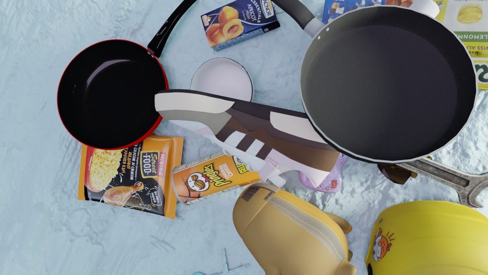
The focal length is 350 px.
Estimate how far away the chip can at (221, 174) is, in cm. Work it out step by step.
Opposite edges: (178, 198), (257, 172)
Physical size across the line of sight ≈ 14.7 cm
Apparent size = sqrt((257 - 178)^2 + (198 - 172)^2) = 83 px
Depth = focal length * physical size / apparent size = 350 * 14.7 / 83 = 62.0 cm
